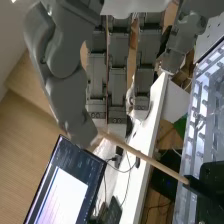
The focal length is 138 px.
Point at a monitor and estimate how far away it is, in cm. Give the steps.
Position in the image: (65, 185)
Endpoints: (42, 179), (95, 200)
Size in pixels = sqrt((95 - 42)^2 + (200 - 179)^2) = 57 px
True size: about 32.2 cm
Depth = focal length * true size / size in pixels = 138 * 32.2 / 57 = 78.0 cm
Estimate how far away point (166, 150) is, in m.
0.909
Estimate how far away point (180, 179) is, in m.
0.153
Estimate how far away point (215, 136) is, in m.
0.200
